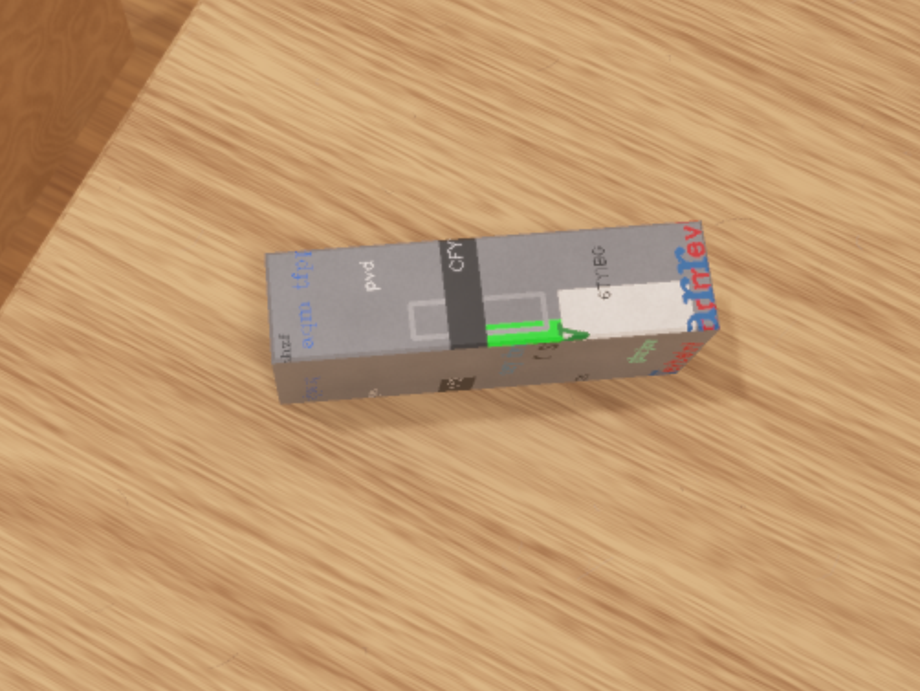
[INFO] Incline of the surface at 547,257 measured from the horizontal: 0 deg
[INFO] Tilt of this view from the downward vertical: 16 deg
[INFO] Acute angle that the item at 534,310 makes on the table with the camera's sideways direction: 6 deg
